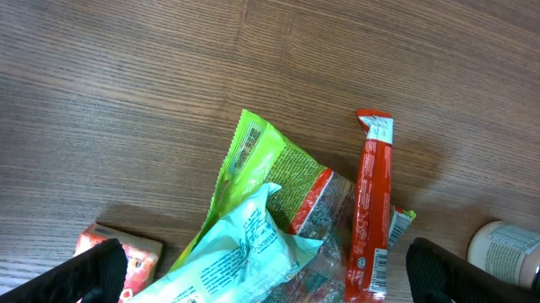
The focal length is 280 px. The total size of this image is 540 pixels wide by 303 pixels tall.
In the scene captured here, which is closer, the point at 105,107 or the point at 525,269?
the point at 105,107

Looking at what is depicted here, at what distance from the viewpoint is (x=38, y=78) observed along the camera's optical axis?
0.187 metres

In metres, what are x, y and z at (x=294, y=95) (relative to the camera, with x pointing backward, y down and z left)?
(-0.228, -0.045, -0.020)

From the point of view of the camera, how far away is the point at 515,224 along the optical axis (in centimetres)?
29.5

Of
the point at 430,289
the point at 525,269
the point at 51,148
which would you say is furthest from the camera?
the point at 525,269

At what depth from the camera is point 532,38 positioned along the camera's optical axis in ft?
0.904

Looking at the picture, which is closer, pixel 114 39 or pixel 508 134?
pixel 114 39

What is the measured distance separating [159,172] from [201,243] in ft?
0.204

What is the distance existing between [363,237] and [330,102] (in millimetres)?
109

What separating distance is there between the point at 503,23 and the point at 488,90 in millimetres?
63

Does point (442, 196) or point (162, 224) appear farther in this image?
point (442, 196)

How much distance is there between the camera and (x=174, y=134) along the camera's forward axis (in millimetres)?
210

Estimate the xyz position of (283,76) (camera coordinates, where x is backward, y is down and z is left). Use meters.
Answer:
(-0.224, -0.059, -0.011)

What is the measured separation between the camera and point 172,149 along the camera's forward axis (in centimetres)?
21.1

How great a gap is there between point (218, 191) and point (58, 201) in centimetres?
11.3

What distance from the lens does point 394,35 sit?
0.242 metres

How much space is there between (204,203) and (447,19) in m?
0.264

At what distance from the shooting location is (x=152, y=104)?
204 mm

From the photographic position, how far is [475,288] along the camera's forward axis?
66 mm

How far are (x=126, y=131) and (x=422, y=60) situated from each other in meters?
0.251

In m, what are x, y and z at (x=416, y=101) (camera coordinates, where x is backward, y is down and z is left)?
(-0.253, -0.044, -0.131)

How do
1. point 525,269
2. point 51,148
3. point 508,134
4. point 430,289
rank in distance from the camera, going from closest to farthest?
point 430,289
point 51,148
point 525,269
point 508,134

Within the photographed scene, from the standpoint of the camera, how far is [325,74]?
9.12 inches
